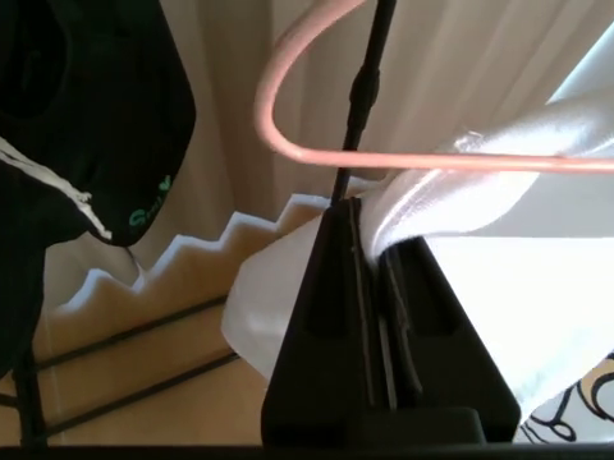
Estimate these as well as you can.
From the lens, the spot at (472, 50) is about 95 centimeters away.
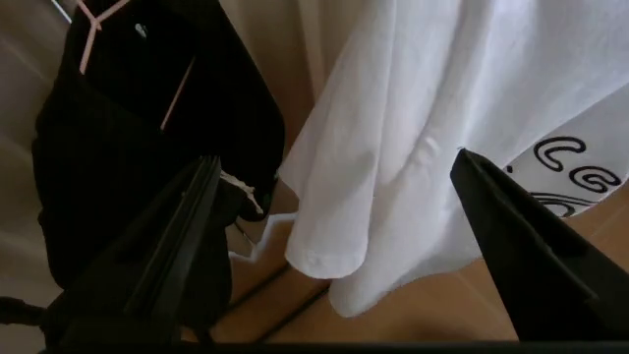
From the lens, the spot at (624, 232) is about 117 centimeters away.
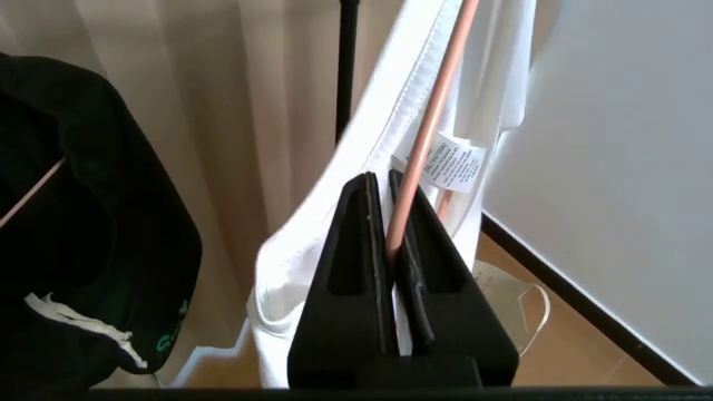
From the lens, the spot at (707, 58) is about 92 centimeters away.
